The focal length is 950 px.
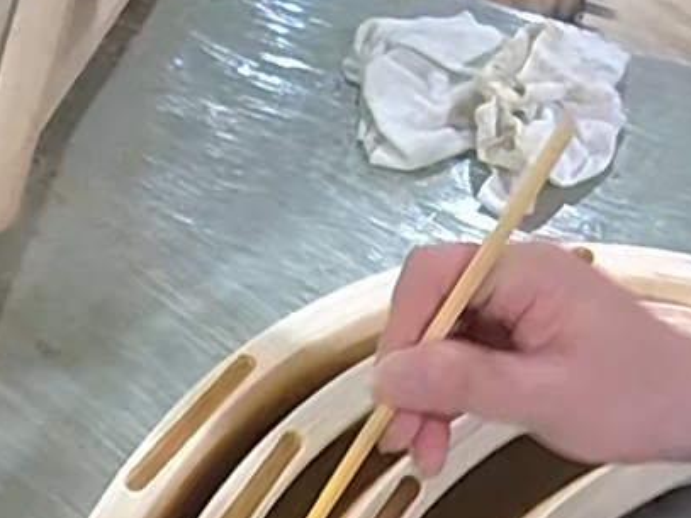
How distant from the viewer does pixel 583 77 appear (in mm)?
714

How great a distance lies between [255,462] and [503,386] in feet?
0.741

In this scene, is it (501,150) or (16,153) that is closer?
(16,153)

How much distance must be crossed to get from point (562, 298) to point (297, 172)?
443 mm

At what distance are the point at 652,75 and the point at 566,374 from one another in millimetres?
537

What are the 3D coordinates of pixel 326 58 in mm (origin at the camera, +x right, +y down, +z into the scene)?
(-15, -169, 791)

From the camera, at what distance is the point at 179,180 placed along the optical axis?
0.722m

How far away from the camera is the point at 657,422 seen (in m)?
0.295

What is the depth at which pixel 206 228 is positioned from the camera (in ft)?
2.272

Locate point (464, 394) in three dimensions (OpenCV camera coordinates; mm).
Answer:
(37, 41, 295)

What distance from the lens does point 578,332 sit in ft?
0.967

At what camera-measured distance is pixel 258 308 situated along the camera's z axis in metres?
0.651

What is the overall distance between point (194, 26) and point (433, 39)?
0.216 metres

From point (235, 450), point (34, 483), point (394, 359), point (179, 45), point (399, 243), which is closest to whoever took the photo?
point (394, 359)

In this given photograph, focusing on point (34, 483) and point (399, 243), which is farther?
point (399, 243)

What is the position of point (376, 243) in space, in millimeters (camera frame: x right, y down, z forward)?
(23, -12, 678)

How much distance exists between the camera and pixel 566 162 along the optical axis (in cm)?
69.5

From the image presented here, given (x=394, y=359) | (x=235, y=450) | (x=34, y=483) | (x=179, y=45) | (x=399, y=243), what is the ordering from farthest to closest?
(x=179, y=45) > (x=399, y=243) > (x=34, y=483) > (x=235, y=450) > (x=394, y=359)

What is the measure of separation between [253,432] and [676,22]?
1183mm

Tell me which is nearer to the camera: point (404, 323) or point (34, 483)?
point (404, 323)

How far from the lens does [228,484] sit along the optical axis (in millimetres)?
487

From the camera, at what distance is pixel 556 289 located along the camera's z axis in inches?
11.67
